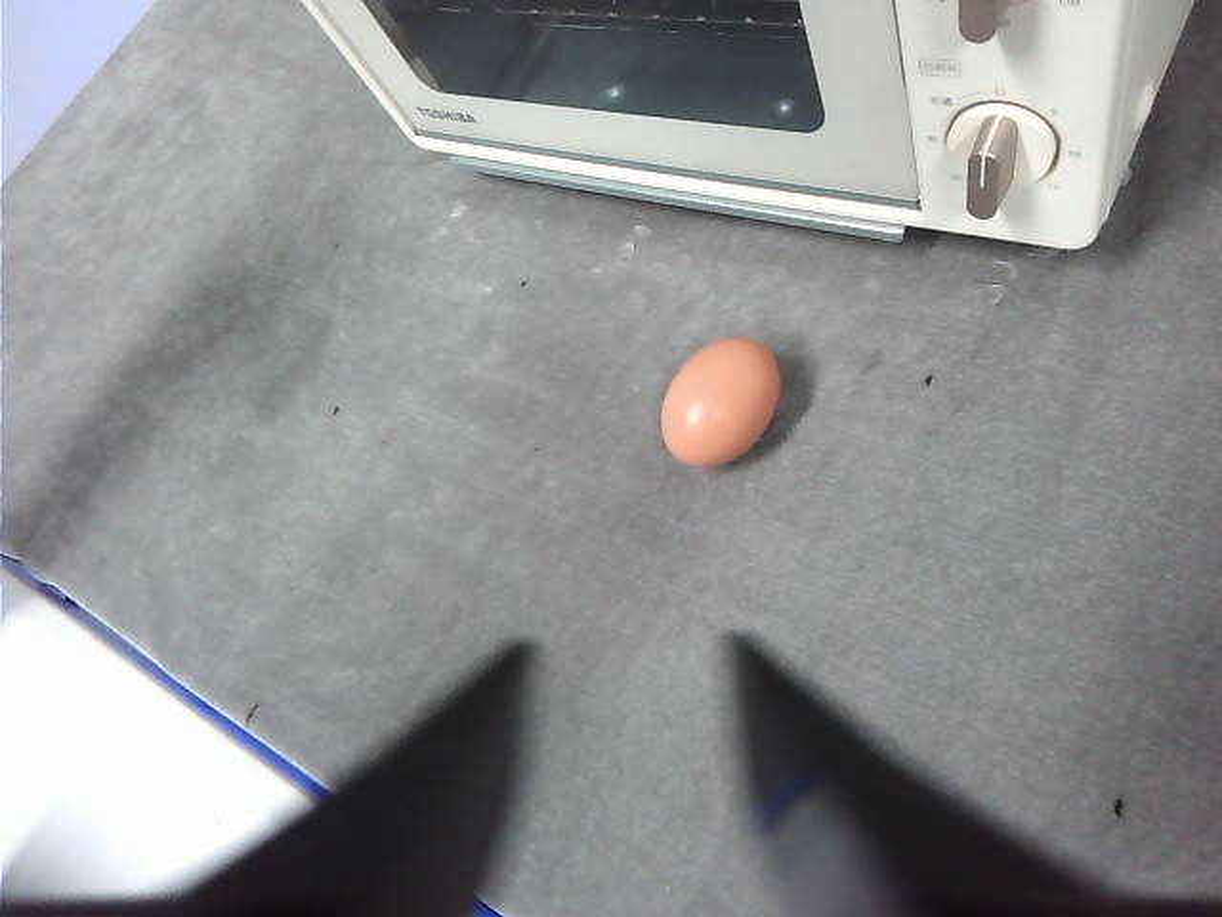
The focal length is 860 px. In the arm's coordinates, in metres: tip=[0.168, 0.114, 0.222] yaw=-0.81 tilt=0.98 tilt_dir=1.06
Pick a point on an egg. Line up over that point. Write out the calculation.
Egg: at (724, 402)
Going straight down, the gripper lands at: (871, 846)
Error right in the picture ~ -0.027 m
Error up in the picture ~ 0.156 m
Picture right, in the arm's axes = (cos(yaw), sin(yaw)) = (cos(-0.81), sin(-0.81)) = (0.689, -0.724)
Picture up, in the arm's axes = (-sin(yaw), cos(yaw)) = (0.724, 0.689)
Move = error right * picture right + error up * picture up = -0.027 * (0.689, -0.724) + 0.156 * (0.724, 0.689) = (0.094, 0.127) m
New position = tip + move = (0.168, 0.114) + (0.094, 0.127) = (0.262, 0.241) m
Distance to move = sqrt(0.094**2 + 0.127**2) = 0.158 m
Lined up before the move (within 0.02 m)? 0.158 >= 0.02, so no
